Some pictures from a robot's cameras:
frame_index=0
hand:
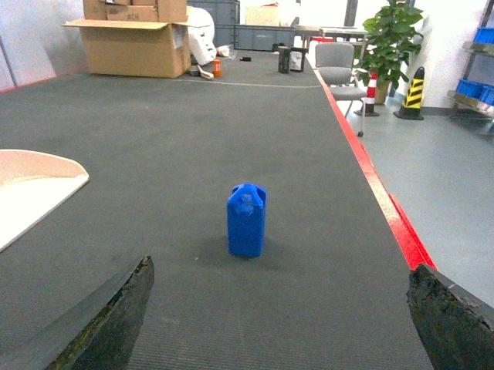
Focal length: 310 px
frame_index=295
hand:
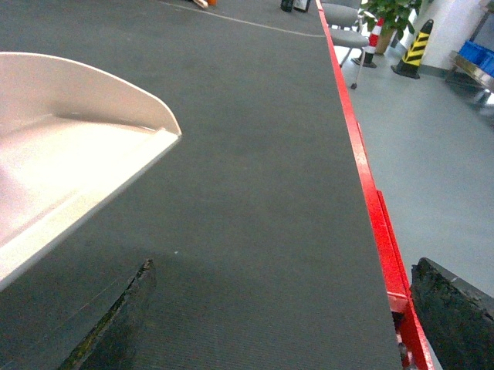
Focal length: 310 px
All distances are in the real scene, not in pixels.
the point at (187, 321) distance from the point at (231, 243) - 12.0 cm
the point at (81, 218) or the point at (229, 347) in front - The point at (81, 218)
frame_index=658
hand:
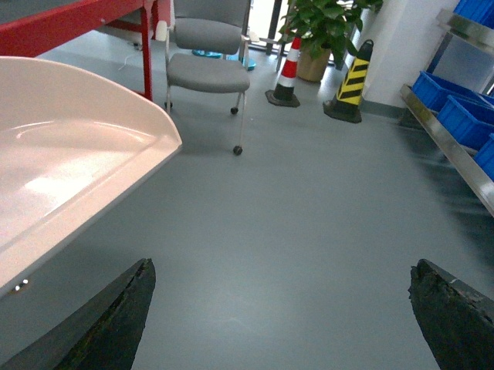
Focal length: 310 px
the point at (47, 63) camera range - 28.6 cm
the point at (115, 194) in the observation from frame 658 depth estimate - 24.1 cm
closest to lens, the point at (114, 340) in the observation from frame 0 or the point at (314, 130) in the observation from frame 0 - The point at (114, 340) in the observation from frame 0
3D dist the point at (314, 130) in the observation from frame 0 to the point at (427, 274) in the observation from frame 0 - 85.6 cm
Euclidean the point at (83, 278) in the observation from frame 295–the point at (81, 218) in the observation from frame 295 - 16.9 cm
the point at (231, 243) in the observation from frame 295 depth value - 42.3 cm
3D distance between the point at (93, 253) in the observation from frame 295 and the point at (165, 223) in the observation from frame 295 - 9.5 cm
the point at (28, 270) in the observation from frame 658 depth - 19.4 cm
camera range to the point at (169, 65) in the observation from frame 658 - 174.2 cm
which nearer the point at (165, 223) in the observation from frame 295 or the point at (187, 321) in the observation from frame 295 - The point at (187, 321) in the observation from frame 295
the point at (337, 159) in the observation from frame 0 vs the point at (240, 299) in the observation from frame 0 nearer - The point at (240, 299) in the observation from frame 0
